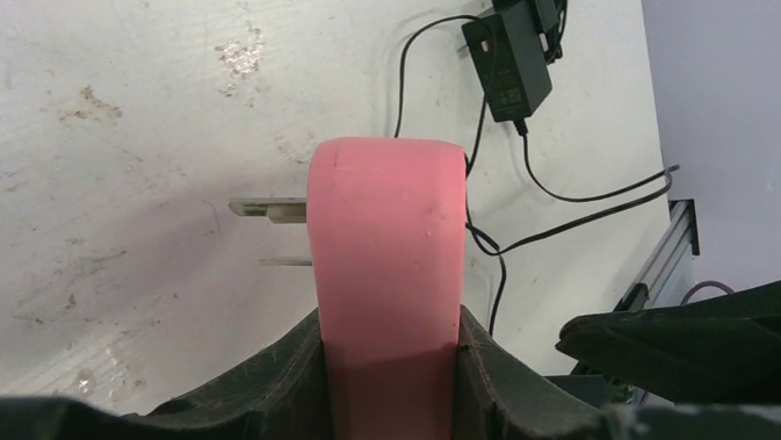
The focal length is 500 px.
**Question:** What's the overall length of the black adapter seen at <504, 40>?
**Answer:** 74mm

**Question:** Range to the black adapter seen at <504, 40>?
**Answer:** 330mm

